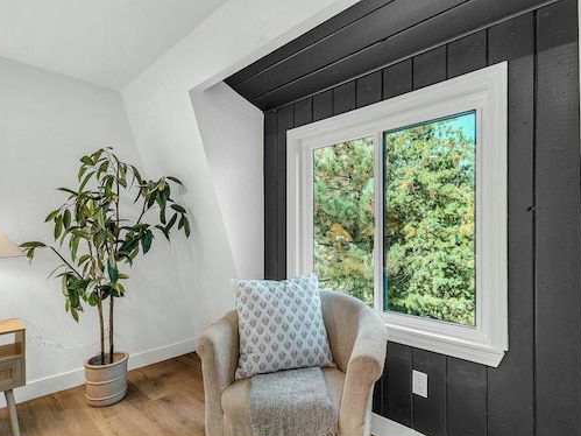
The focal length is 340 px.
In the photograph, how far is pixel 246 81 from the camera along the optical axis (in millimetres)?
2243

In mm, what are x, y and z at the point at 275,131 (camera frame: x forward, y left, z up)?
(2516, 119, 633)

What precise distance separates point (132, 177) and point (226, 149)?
3.17 ft

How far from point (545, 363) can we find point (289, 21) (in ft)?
5.72

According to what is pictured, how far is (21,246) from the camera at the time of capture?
2.02m

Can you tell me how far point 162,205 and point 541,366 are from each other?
2214 millimetres

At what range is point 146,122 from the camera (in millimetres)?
2515

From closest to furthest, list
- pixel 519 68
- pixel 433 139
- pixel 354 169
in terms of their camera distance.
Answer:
1. pixel 519 68
2. pixel 433 139
3. pixel 354 169

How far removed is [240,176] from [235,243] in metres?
0.47

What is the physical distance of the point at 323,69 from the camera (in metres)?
1.97

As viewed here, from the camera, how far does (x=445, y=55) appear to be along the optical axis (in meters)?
1.69

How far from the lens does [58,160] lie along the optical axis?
2.33 meters

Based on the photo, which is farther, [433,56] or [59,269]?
[59,269]

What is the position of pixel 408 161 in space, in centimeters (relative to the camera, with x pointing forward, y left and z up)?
(192, -64, 31)

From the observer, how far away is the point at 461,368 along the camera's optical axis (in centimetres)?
161

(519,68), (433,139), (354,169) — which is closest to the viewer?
(519,68)

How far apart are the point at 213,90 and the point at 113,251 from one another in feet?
4.06

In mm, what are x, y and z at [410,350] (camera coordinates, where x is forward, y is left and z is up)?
(1784, -617, -689)

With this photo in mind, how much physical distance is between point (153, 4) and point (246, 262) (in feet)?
5.32

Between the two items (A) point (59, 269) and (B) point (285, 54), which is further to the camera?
(A) point (59, 269)

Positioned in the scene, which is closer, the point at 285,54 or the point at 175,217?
the point at 285,54

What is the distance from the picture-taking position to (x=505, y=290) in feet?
4.95

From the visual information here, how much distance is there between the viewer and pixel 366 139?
2.12 metres
